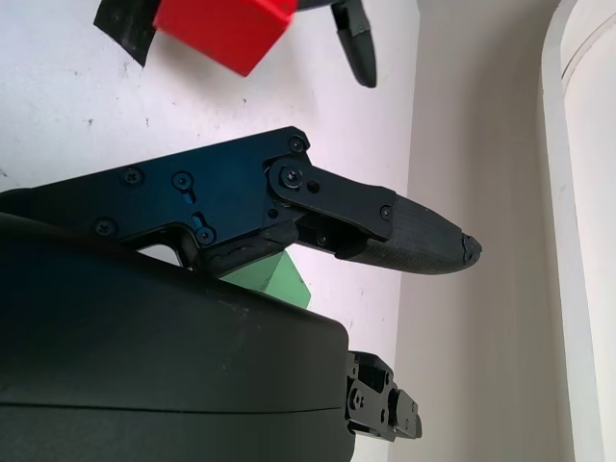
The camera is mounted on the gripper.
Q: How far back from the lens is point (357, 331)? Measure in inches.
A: 16.9 in or so.
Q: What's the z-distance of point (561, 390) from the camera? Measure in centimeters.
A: 43.8 cm from the camera.
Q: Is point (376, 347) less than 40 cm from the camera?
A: no
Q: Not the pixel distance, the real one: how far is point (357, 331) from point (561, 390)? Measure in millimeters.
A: Straight line: 251 mm.
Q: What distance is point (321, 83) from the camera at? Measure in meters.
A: 0.368 m from the camera.
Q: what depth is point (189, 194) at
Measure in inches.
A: Maybe 3.0 in.
